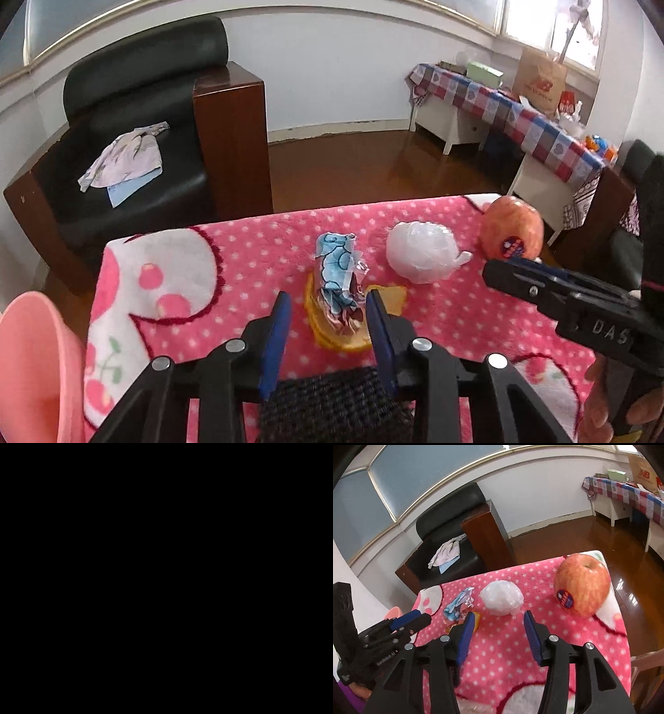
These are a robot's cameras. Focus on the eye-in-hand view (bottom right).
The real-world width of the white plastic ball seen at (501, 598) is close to 5.6 centimeters.
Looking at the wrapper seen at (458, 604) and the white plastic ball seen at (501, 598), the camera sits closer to the white plastic ball.
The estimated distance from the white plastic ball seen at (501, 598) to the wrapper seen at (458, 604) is 8.3 centimeters.
